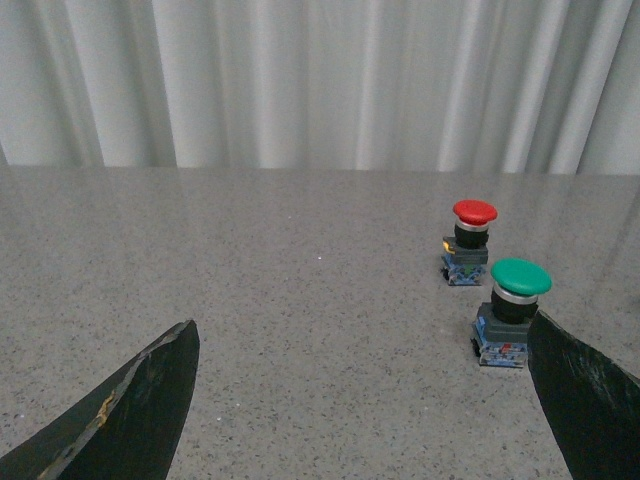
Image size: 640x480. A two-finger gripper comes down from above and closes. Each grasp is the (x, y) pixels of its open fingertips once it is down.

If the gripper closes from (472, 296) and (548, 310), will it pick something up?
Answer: Yes

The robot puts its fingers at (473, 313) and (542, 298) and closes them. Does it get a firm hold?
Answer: Yes

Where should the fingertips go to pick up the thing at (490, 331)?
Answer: [[468, 294], [557, 322]]

